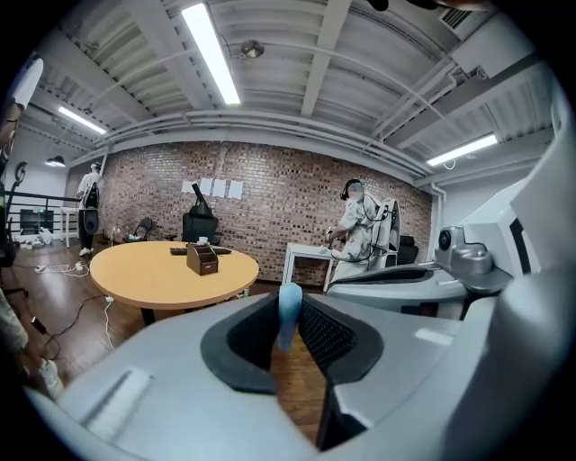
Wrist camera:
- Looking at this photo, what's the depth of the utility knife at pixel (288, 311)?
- around 0.09 m
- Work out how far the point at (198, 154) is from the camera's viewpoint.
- around 2.05 m
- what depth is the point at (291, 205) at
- around 2.23 m
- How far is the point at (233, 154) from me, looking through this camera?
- around 2.12 m
